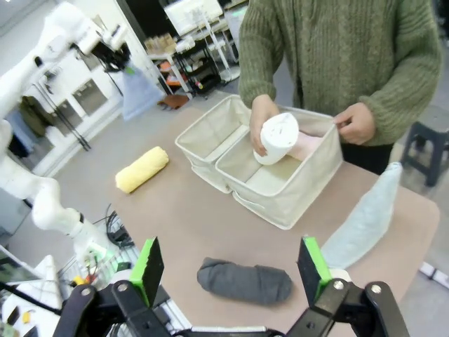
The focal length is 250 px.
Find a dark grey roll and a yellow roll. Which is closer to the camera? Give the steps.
Dark grey roll: pixel (259, 284), depth ≈ 47.1 cm
Yellow roll: pixel (133, 175), depth ≈ 93.5 cm
Comparison: 47.1 < 93.5
Closer to the camera: dark grey roll
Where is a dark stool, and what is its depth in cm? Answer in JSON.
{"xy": [421, 133], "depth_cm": 121.8}
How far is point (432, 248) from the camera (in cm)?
110.0
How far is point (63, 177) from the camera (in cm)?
359.5
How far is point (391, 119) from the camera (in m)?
0.444
